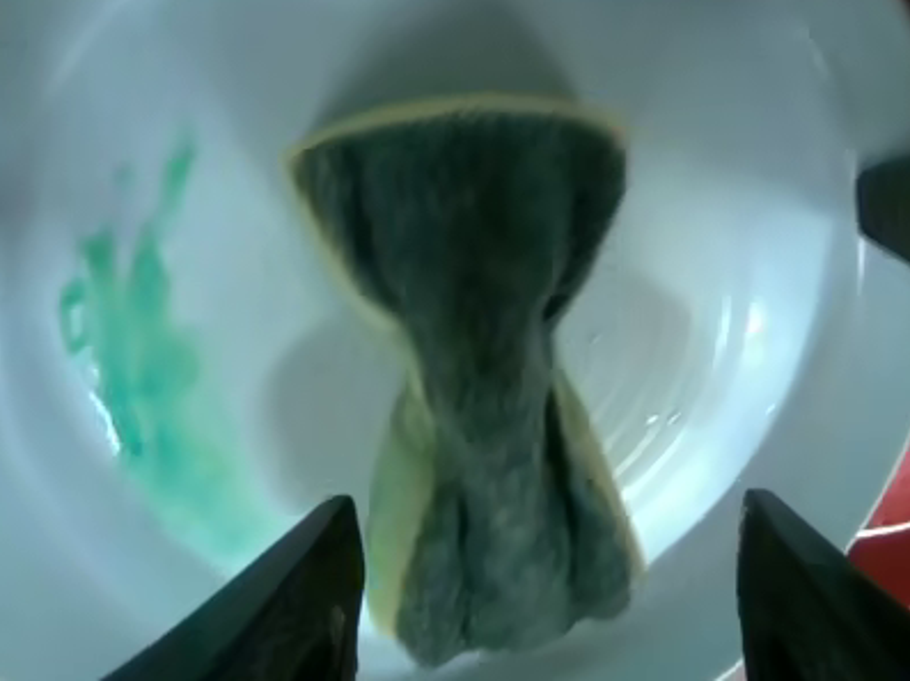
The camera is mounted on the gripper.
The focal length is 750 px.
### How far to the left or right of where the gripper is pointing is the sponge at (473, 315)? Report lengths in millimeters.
left 12 mm

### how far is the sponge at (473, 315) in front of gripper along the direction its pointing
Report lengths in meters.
approx. 0.03 m

